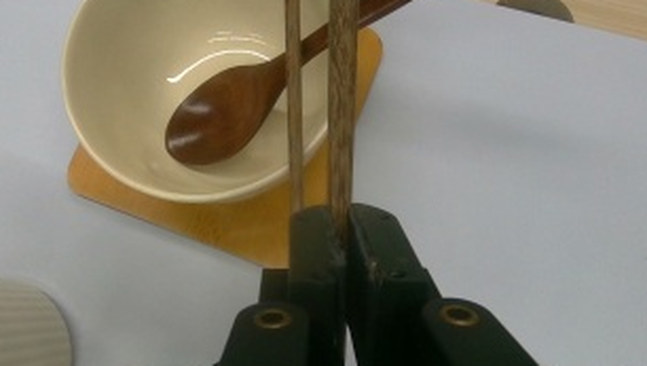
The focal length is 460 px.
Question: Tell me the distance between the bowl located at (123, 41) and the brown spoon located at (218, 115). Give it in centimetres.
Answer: 5.5 centimetres.

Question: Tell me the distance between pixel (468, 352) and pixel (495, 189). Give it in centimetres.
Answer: 19.0 centimetres.

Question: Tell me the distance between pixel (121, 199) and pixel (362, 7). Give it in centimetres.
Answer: 15.7 centimetres.

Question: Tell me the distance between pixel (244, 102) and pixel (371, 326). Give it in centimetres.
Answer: 15.7 centimetres.

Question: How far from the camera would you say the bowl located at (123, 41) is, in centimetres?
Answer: 21.2 centimetres.

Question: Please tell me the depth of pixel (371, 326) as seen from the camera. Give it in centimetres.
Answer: 7.7 centimetres.

